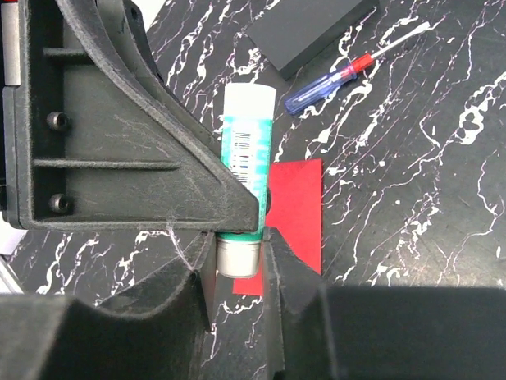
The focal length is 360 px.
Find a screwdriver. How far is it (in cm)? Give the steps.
Location: (337, 77)
Edges: (287, 110), (425, 22)
Size in pixels = √((425 - 287)² + (110 - 22)²) = 164 px
Physical size ≈ 19.6 cm
Depth = focal length · physical size / size in pixels = 360 · 19.6 / 164 = 43.0 cm
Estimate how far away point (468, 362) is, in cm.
3.0
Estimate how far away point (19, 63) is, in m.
0.12
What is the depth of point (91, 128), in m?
0.13
